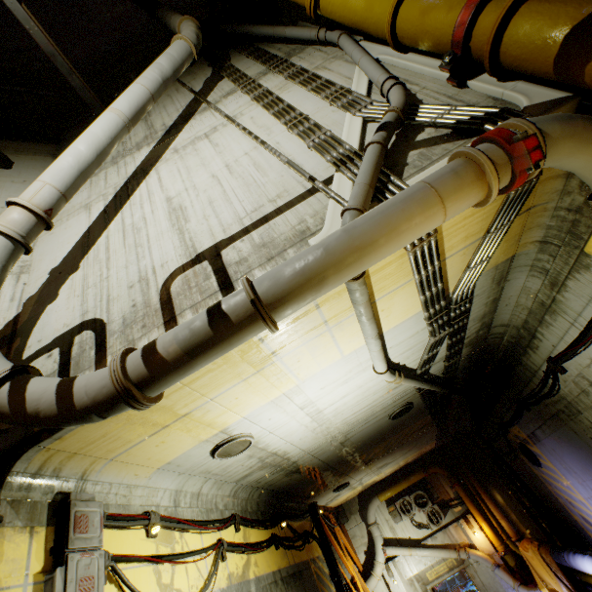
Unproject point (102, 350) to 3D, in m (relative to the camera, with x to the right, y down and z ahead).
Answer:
(-2.56, 0.72, 4.12)

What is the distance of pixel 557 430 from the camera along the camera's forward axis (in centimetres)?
828

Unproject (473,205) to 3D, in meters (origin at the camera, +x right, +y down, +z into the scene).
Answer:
(1.84, -0.94, 3.25)

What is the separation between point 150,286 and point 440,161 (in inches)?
168

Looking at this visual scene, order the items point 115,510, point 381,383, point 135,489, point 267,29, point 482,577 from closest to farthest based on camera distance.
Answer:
point 115,510
point 135,489
point 381,383
point 267,29
point 482,577

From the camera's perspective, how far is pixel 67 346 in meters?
4.41

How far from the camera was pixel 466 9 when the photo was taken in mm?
4146

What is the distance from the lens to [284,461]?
26.8 feet

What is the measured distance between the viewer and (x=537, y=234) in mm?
5173

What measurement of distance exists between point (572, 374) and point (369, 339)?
4.97 meters

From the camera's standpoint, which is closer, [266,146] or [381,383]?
[266,146]

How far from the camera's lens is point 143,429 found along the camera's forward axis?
4477mm

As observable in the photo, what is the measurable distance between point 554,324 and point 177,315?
7003 mm

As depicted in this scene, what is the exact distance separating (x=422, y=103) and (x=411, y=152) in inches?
37.3

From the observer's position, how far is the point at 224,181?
5533mm

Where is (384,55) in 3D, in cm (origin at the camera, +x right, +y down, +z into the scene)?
(171, -464, 602)

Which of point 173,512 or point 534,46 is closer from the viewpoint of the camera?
point 534,46

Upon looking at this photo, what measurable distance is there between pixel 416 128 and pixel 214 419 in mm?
5492

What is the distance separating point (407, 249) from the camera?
394 cm

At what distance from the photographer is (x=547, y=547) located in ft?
35.3

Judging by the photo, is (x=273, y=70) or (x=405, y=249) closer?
(x=405, y=249)

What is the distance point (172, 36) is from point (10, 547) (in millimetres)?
19059

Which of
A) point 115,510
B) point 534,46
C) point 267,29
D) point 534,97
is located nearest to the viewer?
point 534,46
